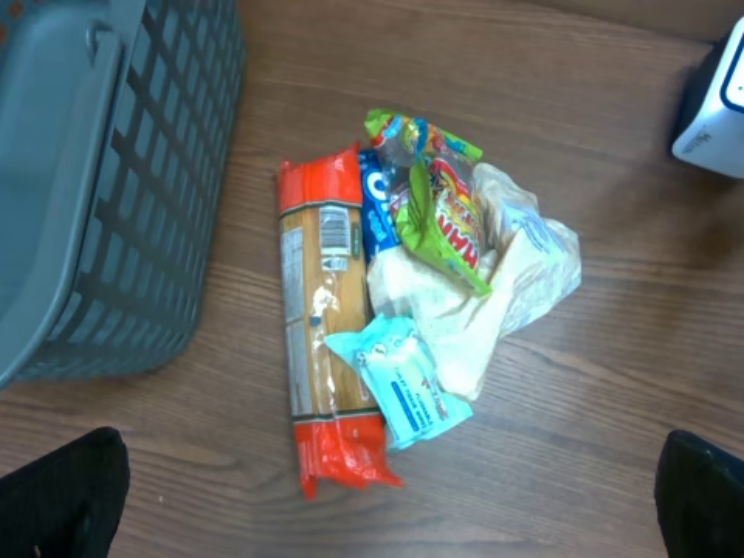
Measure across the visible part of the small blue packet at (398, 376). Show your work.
True size ≈ 10.4 cm
Endpoints: (368, 326), (435, 436)
Size in pixels = √((435 − 368)² + (436 − 326)²) = 129 px
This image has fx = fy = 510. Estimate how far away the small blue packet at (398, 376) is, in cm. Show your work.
Depth = focal length × true size / size in pixels = 510 × 10.4 / 129 = 41.1 cm
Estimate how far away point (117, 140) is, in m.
0.25
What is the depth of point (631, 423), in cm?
44.7
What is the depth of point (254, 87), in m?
0.53
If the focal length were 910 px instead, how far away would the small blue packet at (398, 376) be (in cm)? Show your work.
Depth = focal length × true size / size in pixels = 910 × 10.4 / 129 = 73.4 cm
